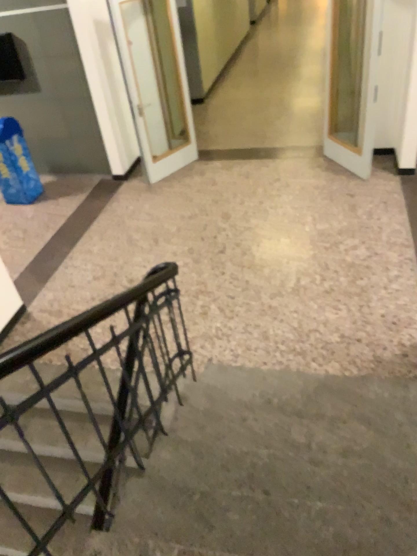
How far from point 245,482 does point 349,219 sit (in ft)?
11.3

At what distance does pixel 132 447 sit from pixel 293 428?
845 mm

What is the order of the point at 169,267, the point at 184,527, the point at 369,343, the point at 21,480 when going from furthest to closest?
the point at 369,343 > the point at 21,480 > the point at 169,267 > the point at 184,527

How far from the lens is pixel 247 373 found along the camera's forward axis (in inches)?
127

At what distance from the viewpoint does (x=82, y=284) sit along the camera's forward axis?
4523mm

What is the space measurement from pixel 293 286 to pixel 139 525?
2.68 metres

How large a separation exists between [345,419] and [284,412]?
0.33m

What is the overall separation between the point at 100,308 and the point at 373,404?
5.64 feet

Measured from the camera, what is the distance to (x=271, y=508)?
6.21ft

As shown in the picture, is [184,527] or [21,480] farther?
[21,480]

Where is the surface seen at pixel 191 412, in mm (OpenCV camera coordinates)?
(-94, 807, 2682)

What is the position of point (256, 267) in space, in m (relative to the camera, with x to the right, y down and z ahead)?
(0.46, -0.05, 4.45)

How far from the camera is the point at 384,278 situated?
13.4ft

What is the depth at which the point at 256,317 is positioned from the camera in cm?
391

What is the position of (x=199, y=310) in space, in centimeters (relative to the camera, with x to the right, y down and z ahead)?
(-7, 33, 405)

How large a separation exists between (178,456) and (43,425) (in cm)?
146

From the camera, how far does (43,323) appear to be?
4.09 metres

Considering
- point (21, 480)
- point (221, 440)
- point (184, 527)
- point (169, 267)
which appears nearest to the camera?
point (184, 527)

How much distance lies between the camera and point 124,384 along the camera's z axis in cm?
218

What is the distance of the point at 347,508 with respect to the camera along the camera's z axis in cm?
189

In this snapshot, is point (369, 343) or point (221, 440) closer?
point (221, 440)

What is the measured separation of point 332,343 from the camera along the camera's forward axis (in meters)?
3.56
